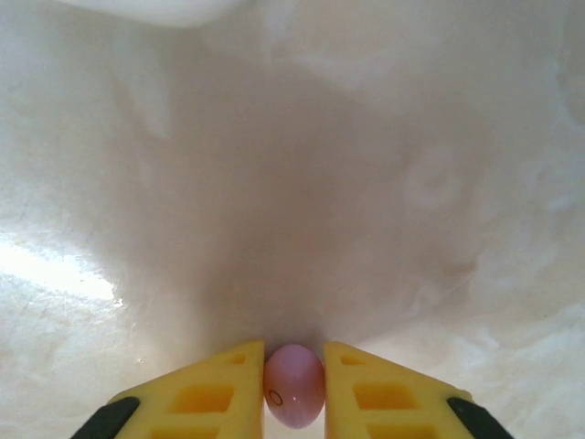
Question: I want to know how far the spot at (112, 71) is from the camera. [cm]
Answer: 6.0 centimeters.

Question: Please report the distance between the lens and the spot at (253, 208). [cm]
Answer: 7.6 centimeters.

Question: Looking at this photo, what's the depth of the spot at (327, 198)? [cm]
Answer: 7.9 centimeters.

Question: Please report the distance between the lens and the spot at (329, 400). [cm]
Answer: 6.6 centimeters.

